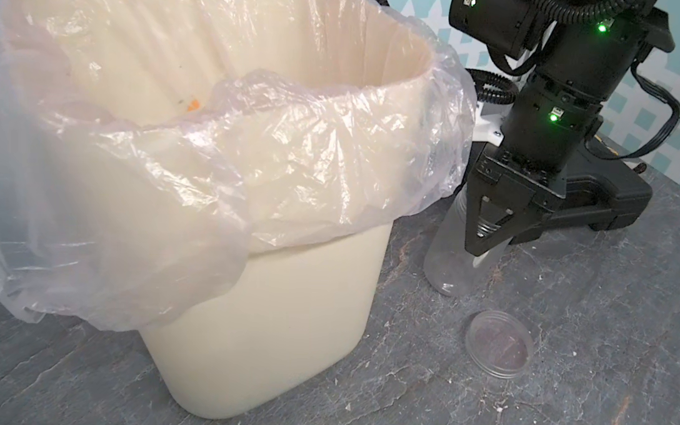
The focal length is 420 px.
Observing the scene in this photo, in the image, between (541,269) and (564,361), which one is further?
(541,269)

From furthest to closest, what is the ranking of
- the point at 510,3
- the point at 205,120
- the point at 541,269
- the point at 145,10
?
the point at 541,269, the point at 145,10, the point at 510,3, the point at 205,120

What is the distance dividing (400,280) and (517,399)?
0.16 m

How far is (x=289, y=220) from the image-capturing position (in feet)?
0.62

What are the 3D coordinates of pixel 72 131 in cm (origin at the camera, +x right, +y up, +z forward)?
(-9.3, 2.7, 15.6)

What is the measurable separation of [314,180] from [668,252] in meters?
0.57

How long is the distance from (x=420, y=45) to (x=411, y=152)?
0.259 feet

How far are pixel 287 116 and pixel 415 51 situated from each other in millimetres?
113

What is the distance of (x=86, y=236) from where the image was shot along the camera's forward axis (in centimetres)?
17.7

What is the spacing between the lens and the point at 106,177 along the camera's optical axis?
0.16 metres

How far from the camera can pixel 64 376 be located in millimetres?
371

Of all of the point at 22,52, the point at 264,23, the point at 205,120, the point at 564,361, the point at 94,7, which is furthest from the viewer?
the point at 564,361

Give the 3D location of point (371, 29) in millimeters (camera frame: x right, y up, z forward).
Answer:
(23, 118, 290)

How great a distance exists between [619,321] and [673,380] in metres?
0.07

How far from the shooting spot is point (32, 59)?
7.58 inches

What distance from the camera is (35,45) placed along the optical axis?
0.23m

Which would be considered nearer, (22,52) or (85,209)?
(85,209)

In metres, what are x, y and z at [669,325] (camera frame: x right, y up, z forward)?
(0.374, -0.120, 0.442)

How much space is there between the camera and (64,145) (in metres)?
0.16

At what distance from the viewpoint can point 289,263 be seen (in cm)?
24.2

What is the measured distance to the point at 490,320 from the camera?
0.43m

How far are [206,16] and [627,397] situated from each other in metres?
0.49
